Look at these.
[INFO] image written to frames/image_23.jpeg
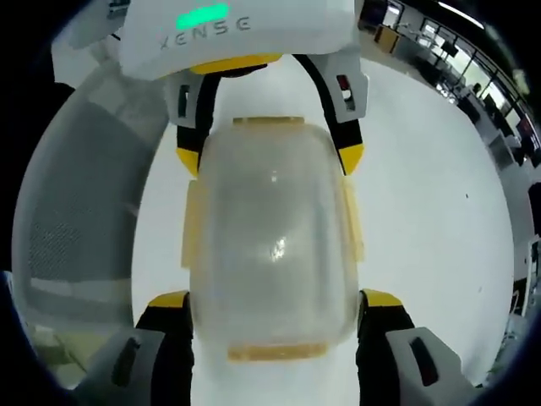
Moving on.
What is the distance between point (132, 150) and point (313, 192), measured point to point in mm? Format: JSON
{"answer_mm": 267}
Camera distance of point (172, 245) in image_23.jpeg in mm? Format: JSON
{"answer_mm": 175}
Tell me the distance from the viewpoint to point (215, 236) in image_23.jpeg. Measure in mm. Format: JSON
{"answer_mm": 123}
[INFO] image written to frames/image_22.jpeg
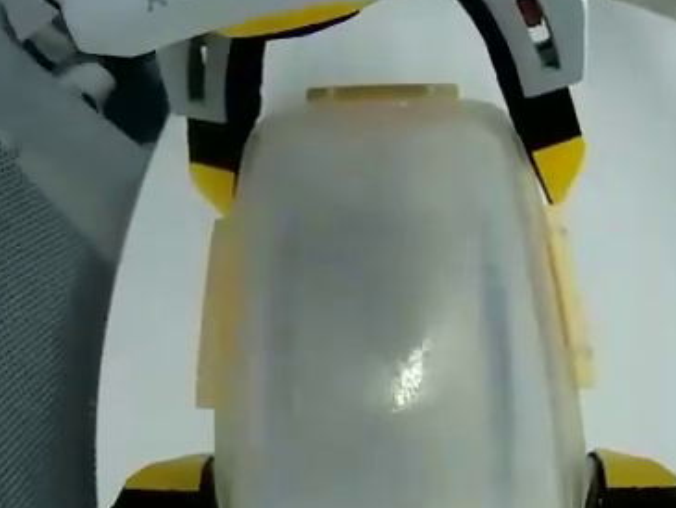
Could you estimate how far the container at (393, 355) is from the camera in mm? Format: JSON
{"answer_mm": 118}
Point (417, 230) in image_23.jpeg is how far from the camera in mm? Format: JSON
{"answer_mm": 185}
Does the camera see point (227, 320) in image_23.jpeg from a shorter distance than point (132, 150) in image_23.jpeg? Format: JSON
{"answer": true}
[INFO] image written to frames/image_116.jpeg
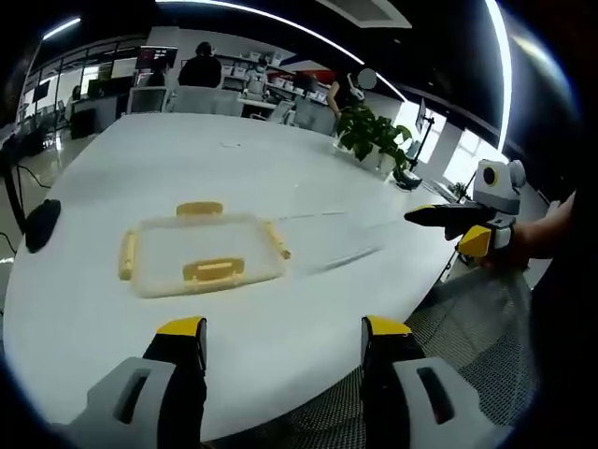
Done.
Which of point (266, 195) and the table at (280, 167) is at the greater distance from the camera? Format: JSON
{"answer": "table at (280, 167)"}
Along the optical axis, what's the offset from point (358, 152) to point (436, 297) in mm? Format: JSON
{"answer_mm": -511}
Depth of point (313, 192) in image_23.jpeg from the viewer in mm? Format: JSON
{"answer_mm": 136}
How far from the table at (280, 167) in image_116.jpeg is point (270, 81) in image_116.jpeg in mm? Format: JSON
{"answer_mm": 5414}
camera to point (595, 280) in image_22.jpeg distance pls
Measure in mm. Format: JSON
{"answer_mm": 177}
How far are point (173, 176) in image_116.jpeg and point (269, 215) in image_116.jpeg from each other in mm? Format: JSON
{"answer_mm": 203}
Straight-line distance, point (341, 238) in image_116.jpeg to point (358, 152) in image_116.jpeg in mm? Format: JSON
{"answer_mm": 624}
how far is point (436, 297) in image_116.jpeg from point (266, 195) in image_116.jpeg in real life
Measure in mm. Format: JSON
{"answer_mm": 385}
